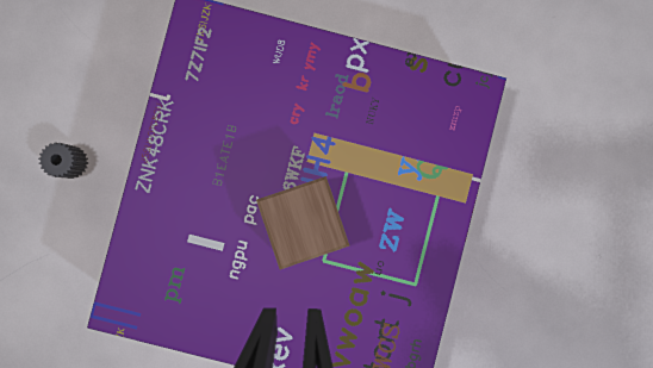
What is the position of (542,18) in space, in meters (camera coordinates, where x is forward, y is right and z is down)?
(0.321, 0.138, -0.105)

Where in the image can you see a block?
(303,223)

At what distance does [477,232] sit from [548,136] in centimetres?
7.6

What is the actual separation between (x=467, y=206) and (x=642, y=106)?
156 mm

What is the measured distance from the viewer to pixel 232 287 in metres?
0.254

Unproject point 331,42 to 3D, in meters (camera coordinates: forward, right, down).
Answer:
(0.260, 0.003, -0.073)

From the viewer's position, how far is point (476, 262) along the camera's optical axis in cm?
31.5

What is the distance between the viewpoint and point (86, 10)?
0.319 m

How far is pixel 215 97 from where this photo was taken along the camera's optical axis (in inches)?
10.16

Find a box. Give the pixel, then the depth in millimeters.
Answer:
[278, 132], 258 millimeters

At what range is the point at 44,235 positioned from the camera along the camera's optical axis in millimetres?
313

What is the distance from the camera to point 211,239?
0.255 meters

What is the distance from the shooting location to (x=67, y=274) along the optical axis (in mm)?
312

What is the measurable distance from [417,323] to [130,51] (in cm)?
23.7

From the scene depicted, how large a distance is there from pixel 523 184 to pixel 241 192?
17.8cm

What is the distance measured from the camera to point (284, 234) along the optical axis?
22.3cm

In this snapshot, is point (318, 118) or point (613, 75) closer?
point (318, 118)

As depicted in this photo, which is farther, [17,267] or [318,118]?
[17,267]

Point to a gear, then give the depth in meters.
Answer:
(63, 161), 0.296 meters

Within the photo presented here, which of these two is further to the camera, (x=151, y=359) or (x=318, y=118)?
(x=151, y=359)
